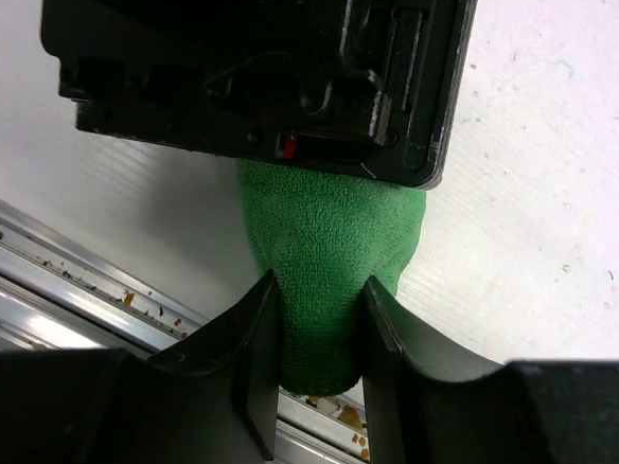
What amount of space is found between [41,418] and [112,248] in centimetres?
15.7

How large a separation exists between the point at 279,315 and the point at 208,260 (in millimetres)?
84

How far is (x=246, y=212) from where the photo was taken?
13.5cm

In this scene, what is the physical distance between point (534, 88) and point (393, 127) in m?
0.200

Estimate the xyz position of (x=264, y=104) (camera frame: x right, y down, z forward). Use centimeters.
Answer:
(-0.9, -2.5, 8.3)

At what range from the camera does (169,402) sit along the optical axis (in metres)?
0.044

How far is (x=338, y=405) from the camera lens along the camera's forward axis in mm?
187

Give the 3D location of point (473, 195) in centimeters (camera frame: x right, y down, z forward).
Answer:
(8.6, -1.9, 21.6)

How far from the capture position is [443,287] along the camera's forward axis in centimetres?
20.4

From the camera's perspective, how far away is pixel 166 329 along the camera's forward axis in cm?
17.7

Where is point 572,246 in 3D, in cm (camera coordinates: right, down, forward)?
(14.7, 0.8, 22.5)

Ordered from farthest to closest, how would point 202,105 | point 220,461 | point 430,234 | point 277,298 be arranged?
point 430,234 → point 277,298 → point 202,105 → point 220,461

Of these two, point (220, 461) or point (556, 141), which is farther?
point (556, 141)

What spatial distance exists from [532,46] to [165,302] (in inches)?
9.71

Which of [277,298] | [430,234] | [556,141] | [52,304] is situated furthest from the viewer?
[556,141]

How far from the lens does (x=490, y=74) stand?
0.230 meters

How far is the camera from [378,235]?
13.3 centimetres

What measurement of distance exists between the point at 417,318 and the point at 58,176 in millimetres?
156

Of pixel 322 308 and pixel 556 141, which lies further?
pixel 556 141

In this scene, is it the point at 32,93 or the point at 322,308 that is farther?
the point at 32,93

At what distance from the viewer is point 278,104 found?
0.268 ft

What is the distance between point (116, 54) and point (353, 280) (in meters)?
0.084

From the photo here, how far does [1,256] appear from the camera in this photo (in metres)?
0.167
